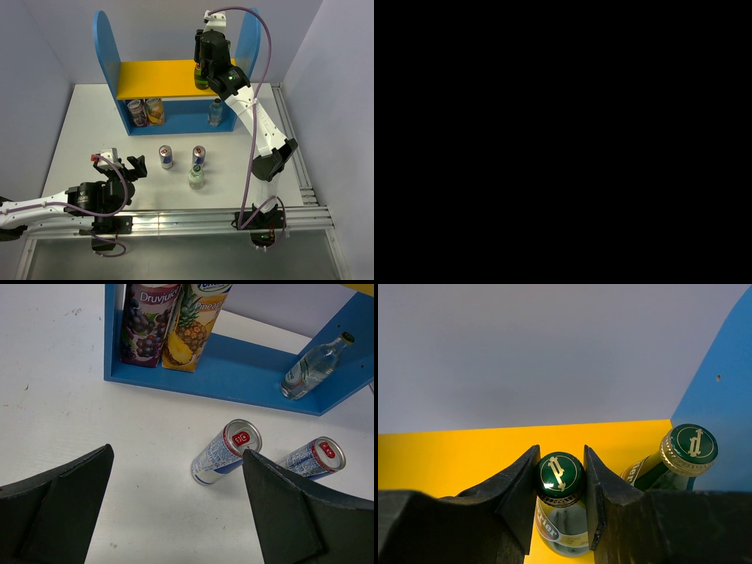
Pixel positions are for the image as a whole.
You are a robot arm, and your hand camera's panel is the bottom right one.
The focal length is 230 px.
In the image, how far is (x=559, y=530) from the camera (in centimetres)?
15.0

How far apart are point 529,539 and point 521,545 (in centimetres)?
1.7

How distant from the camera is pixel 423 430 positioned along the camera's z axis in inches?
14.45

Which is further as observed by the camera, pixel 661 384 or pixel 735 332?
pixel 661 384

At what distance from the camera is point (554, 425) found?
0.36 m

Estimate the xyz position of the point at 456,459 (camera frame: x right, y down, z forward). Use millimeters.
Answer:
(-165, 53, 332)

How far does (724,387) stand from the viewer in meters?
0.22

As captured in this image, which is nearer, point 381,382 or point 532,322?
point 532,322

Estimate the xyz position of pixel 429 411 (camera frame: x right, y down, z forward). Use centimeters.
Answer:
(-20.6, -1.6, 33.3)

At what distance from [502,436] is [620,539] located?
324mm

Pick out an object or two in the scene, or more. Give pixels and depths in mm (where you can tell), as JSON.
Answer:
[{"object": "plain grey wall", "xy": [553, 354], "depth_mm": 257}, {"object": "green glass bottle", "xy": [562, 526]}]

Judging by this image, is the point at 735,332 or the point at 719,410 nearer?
the point at 735,332

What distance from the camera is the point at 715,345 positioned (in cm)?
23.5

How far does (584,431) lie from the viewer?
351 millimetres

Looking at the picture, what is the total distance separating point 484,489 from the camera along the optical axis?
3.06 inches

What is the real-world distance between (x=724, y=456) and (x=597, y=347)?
0.564ft

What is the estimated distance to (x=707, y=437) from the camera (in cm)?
12.6

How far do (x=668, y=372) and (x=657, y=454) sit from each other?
16.2cm
